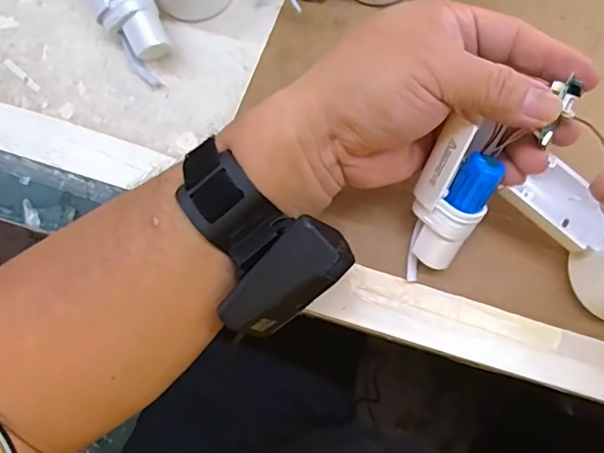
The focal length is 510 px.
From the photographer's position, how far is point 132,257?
0.831 feet

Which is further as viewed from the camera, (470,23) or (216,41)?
(216,41)

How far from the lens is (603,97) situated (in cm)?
31.1

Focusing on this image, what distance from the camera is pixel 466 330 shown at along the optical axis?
0.953 ft

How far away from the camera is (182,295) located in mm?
261

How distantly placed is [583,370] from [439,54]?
19.6 centimetres

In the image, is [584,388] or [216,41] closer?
[584,388]

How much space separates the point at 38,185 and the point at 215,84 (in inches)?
5.15

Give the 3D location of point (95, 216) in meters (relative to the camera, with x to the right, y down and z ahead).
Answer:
(-0.105, -0.005, 0.277)

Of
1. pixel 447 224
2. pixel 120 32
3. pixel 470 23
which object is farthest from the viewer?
pixel 120 32

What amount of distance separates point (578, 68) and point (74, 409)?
300mm

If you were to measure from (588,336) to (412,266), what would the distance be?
109mm

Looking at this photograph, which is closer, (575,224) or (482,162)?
(482,162)

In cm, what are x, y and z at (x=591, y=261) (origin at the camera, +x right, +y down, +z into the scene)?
(15.6, 1.9, 26.1)

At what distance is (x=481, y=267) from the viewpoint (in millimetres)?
295

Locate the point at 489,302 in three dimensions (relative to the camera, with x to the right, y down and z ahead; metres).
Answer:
(0.112, 0.045, 0.294)

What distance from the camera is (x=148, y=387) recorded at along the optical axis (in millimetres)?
288

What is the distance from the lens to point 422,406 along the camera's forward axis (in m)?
0.939

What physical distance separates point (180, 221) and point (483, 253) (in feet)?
0.564

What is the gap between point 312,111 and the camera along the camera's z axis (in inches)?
9.35

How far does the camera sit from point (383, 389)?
970 millimetres

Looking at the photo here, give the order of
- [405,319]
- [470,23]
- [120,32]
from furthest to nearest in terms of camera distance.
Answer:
[120,32]
[405,319]
[470,23]

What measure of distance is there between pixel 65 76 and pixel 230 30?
0.117m
